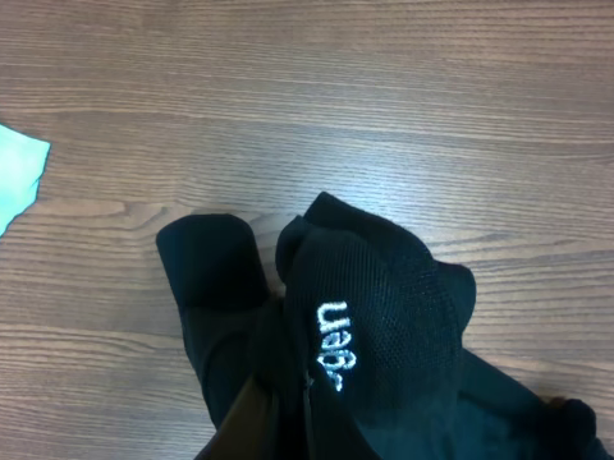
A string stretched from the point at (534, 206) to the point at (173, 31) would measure 40cm.
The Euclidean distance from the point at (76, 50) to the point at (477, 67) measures 40cm.
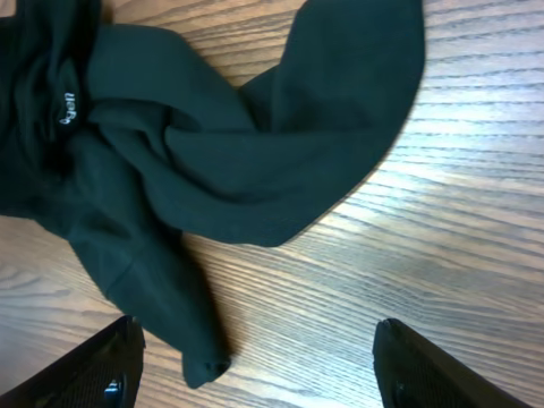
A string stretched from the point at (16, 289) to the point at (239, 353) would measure 28cm.
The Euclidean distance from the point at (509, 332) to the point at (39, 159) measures 36cm.
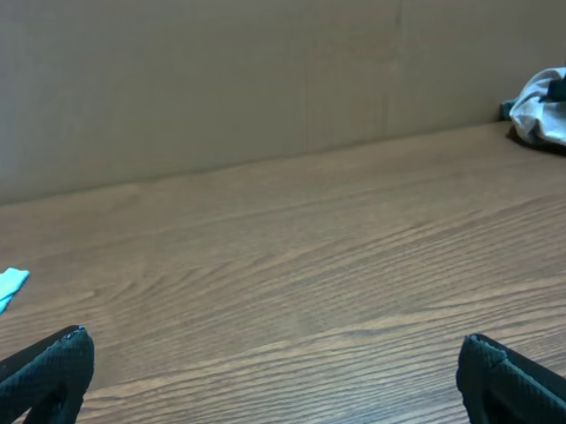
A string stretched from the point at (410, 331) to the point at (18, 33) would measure 55cm.
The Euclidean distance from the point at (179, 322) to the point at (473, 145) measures 54cm.
